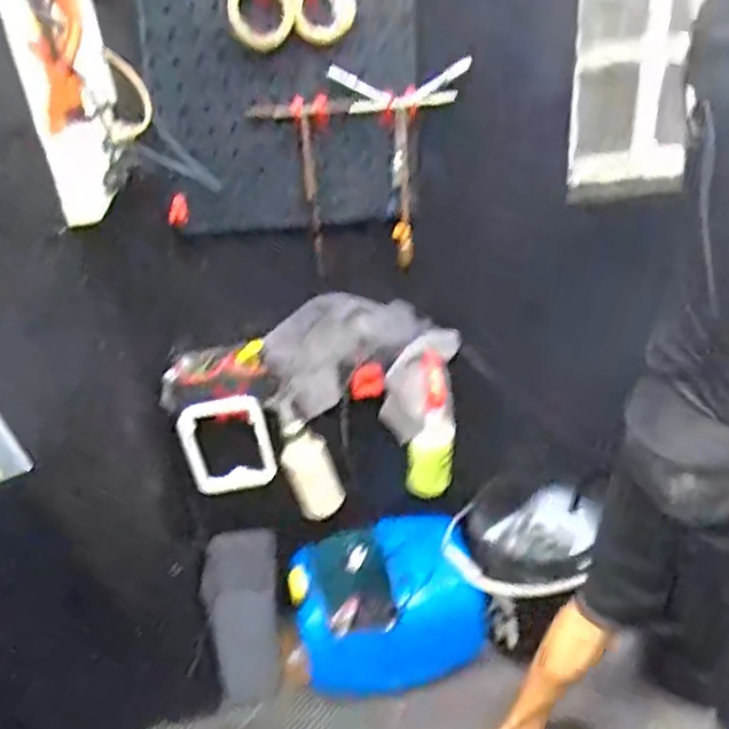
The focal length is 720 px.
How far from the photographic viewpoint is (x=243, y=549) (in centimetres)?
162.8

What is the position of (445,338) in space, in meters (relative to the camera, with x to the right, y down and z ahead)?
(0.160, -0.051, 1.423)

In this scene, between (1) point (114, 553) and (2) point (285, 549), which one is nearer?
(1) point (114, 553)

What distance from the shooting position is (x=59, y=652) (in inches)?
55.03

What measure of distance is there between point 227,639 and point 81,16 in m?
1.310

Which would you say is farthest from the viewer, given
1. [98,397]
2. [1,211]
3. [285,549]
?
[285,549]

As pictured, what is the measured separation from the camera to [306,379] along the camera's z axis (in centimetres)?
144.4

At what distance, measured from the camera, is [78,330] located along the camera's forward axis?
1290 millimetres

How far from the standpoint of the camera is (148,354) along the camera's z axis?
1.399 m

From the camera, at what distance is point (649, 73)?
57.13 inches

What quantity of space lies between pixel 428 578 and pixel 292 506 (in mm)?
364

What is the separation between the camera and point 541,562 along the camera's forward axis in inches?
69.02

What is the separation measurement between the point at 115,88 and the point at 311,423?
71.5 centimetres

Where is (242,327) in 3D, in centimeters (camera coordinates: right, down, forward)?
(-24.1, -7.4, 142.1)

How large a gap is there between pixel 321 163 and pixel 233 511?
0.774 metres

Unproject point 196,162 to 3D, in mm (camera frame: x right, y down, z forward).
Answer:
(-295, -355, 1263)

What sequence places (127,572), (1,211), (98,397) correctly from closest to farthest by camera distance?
(1,211) → (98,397) → (127,572)

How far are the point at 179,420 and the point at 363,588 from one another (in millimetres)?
622

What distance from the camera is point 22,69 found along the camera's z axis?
0.969 m

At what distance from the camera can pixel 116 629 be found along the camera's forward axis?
153.9 cm

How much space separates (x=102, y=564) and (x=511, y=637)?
92.7 cm

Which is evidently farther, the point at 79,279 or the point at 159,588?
the point at 159,588

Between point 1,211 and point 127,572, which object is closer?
point 1,211
